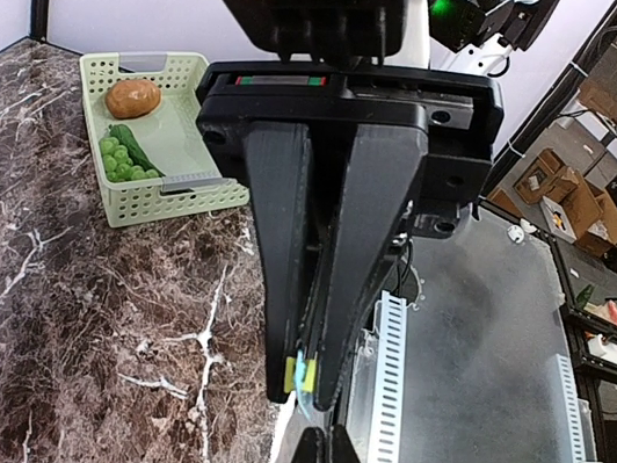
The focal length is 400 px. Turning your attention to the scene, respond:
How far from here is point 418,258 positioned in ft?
1.981

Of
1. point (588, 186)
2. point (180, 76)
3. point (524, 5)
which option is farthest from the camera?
point (588, 186)

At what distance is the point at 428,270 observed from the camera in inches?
23.50

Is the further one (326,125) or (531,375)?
(531,375)

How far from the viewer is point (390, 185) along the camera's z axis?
103 millimetres

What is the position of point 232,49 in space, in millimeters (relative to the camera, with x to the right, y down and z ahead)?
(-140, -332, 667)

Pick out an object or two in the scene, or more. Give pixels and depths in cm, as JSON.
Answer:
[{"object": "pale green basket", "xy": [176, 195], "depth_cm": 44.3}]

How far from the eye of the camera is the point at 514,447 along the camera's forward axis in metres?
0.437

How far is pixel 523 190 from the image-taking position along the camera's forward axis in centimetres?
277.6

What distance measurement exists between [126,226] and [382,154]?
0.418 metres

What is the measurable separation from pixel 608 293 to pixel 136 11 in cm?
336.5

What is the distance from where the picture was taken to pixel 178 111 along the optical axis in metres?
0.610

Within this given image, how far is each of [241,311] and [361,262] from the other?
35.7cm

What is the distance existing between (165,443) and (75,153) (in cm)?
39.5

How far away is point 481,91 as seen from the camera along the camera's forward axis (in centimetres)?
11.0

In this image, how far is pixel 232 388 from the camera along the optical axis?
37.6 centimetres

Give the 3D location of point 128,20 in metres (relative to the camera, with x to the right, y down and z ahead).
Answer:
(-0.354, -0.411, 0.648)

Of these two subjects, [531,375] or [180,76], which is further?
[180,76]
